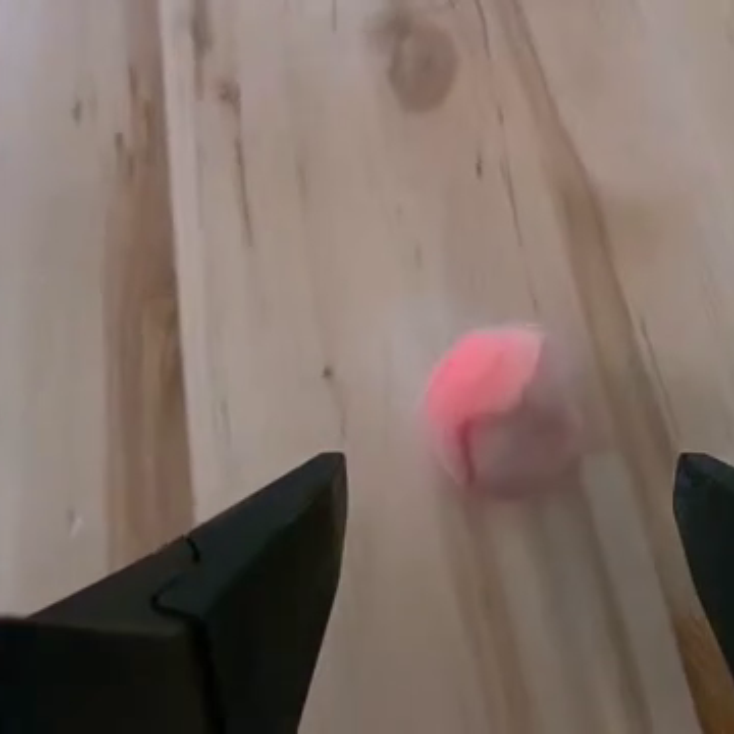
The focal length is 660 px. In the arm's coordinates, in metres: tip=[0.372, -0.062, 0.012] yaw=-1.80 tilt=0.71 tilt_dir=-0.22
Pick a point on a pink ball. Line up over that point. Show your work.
Pink ball: pixel (498, 400)
Going straight down, the gripper lands at: (517, 511)
Offset right in the image ~ -0.004 m
Offset up in the image ~ 0.014 m
Image right, in the arm's axes = (cos(yaw), sin(yaw)) = (cos(-1.80), sin(-1.80)) = (-0.227, -0.974)
Image up, in the arm's axes = (-sin(yaw), cos(yaw)) = (0.974, -0.227)
Move = offset right * image right + offset up * image up = -0.004 * (-0.227, -0.974) + 0.014 * (0.974, -0.227) = (0.015, 0.001) m
Target = tip + move = (0.372, -0.062) + (0.015, 0.001) = (0.387, -0.061) m
Distance to move = sqrt(0.015**2 + 0.001**2) = 0.015 m
Already lined up (within 0.02 m)? 0.015 < 0.02, so yes
